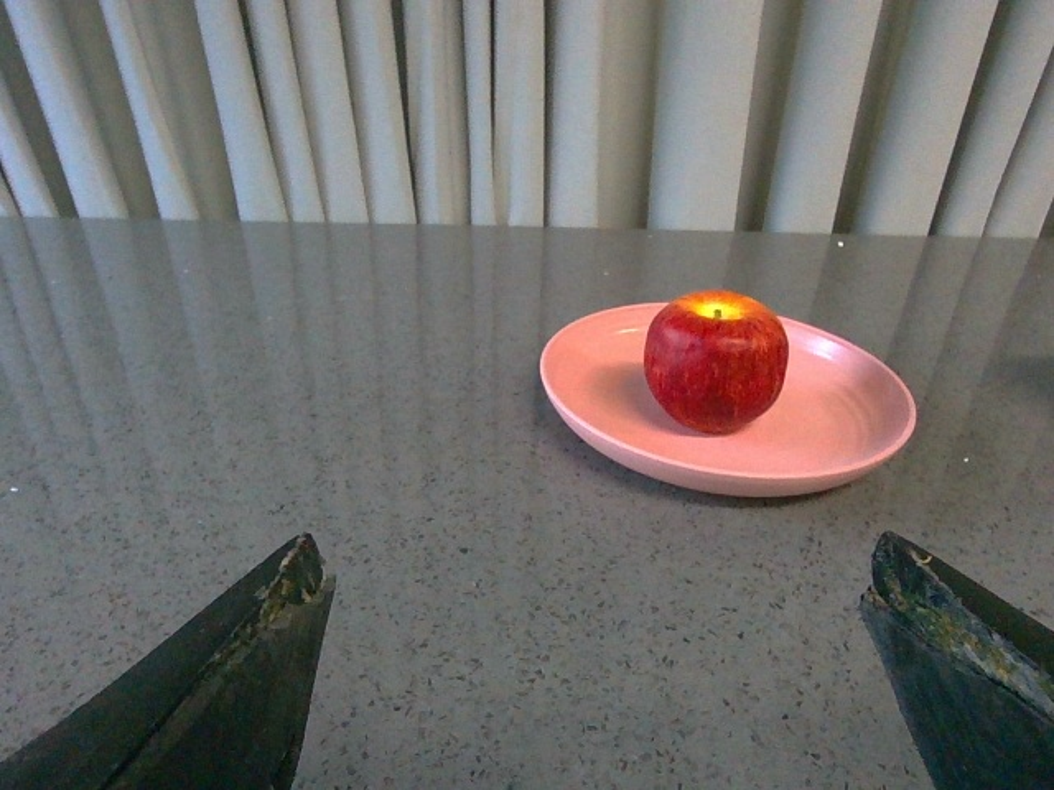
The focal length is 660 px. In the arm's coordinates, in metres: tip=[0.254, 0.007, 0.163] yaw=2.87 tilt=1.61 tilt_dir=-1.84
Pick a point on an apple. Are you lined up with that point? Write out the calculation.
Apple: pixel (715, 344)
Going straight down, the gripper lands: below the image
Offset right in the image ≈ 0.082 m
Offset up in the image ≈ 0.205 m
Image right, in the arm's axes = (cos(yaw), sin(yaw)) = (cos(2.87), sin(2.87)) = (-0.963, 0.268)
Image up, in the arm's axes = (-sin(yaw), cos(yaw)) = (-0.268, -0.963)
Move = offset right · image right + offset up · image up = 0.082 · (-0.963, 0.268) + 0.205 · (-0.268, -0.963) = (-0.134, -0.175) m
Goal = tip + move = (0.254, 0.007) + (-0.134, -0.175) = (0.120, -0.168) m
Length of the move = √((-0.134)² + (-0.175)²) = 0.220 m
Lined up (within 0.02 m)? 0.220 ≥ 0.02, so no
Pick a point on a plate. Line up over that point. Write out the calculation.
Plate: pixel (840, 418)
Going straight down, the gripper lands: below the image
Offset right in the image ≈ 0.165 m
Offset up in the image ≈ 0.230 m
Image right, in the arm's axes = (cos(yaw), sin(yaw)) = (cos(2.87), sin(2.87)) = (-0.963, 0.268)
Image up, in the arm's axes = (-sin(yaw), cos(yaw)) = (-0.268, -0.963)
Move = offset right · image right + offset up · image up = 0.165 · (-0.963, 0.268) + 0.230 · (-0.268, -0.963) = (-0.221, -0.177) m
Goal = tip + move = (0.254, 0.007) + (-0.221, -0.177) = (0.033, -0.170) m
Length of the move = √((-0.221)² + (-0.177)²) = 0.283 m
Already lined up (within 0.02 m)? 0.283 ≥ 0.02, so no
